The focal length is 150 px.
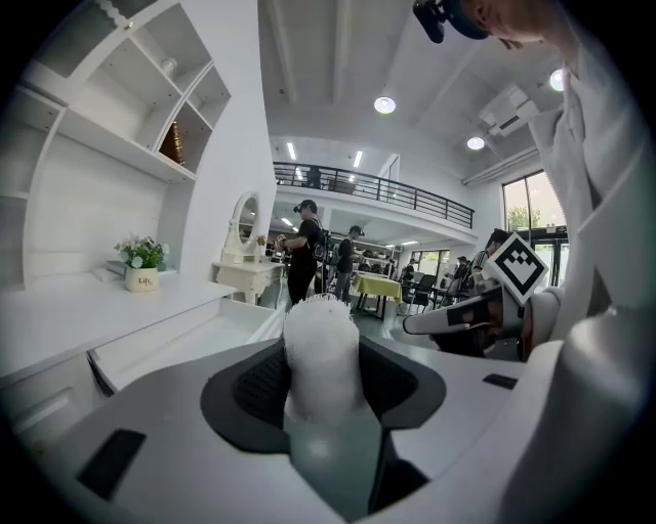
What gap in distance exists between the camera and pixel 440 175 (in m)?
4.316

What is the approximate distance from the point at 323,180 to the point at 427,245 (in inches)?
183.01

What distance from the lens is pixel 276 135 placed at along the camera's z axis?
406.7 cm

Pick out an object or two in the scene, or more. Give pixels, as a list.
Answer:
- drawer [173,344]

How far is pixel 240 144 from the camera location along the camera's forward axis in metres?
1.161

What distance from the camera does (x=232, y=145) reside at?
104.9 cm

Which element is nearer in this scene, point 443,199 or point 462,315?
point 462,315

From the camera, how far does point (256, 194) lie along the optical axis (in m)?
1.712

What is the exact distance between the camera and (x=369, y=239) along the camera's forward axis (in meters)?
5.780

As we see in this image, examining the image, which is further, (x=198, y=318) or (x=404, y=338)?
(x=404, y=338)

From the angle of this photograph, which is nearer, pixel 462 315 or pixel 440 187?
pixel 462 315

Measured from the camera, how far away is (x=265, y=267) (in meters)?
1.564

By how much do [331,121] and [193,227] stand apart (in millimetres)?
5138

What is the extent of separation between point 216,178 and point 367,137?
4.962m

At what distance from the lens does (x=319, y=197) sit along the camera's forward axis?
4.189 metres

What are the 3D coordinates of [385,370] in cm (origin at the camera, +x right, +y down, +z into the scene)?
(3.3, 5.8, 7.1)

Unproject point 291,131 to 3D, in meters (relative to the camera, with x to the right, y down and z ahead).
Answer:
(-1.063, -4.254, 3.990)

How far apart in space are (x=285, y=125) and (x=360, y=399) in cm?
600.9
